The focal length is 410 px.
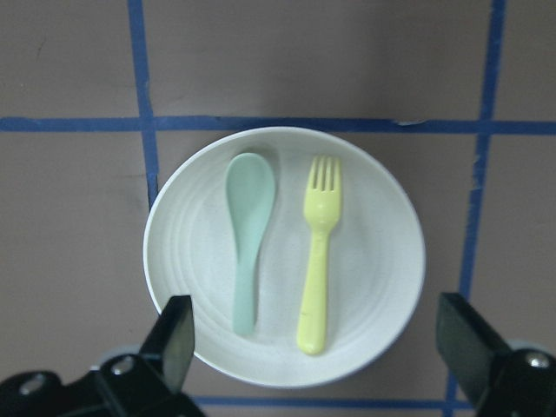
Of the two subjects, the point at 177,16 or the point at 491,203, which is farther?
the point at 491,203

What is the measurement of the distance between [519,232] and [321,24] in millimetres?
213

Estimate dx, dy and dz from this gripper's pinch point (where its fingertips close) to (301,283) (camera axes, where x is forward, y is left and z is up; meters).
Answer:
(0.164, -0.002, -0.022)

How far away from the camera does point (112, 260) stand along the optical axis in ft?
1.05

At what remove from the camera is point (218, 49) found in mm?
275

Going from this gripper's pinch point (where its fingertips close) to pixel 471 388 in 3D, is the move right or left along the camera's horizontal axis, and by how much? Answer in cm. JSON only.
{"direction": "right", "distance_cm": 4.2}

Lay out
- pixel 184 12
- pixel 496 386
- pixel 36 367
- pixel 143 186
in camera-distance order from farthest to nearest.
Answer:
pixel 36 367, pixel 143 186, pixel 184 12, pixel 496 386

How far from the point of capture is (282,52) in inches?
10.82

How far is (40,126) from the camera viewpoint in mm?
290

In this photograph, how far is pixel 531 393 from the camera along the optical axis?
3.39 inches

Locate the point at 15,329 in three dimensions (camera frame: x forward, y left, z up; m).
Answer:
(0.339, 0.226, -0.103)

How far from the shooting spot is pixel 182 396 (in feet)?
0.27

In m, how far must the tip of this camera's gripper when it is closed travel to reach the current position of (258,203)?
0.14

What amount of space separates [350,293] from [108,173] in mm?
209

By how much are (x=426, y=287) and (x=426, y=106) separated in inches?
5.58

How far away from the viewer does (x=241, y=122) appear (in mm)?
290

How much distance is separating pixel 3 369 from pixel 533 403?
0.41 m

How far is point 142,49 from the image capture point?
275 mm

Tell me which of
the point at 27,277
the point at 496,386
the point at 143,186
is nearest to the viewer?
the point at 496,386

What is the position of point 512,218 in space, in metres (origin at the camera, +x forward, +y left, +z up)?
(0.307, -0.172, -0.008)

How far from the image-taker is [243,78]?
0.28 meters

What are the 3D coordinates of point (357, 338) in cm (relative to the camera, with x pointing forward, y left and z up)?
(32.4, -5.8, -10.5)

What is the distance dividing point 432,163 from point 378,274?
95 millimetres

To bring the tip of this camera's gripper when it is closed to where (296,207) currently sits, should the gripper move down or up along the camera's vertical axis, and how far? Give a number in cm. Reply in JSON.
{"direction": "up", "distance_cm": 3.9}

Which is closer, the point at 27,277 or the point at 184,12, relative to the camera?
the point at 184,12

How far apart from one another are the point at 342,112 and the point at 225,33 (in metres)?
0.10

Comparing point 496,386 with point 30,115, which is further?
point 30,115
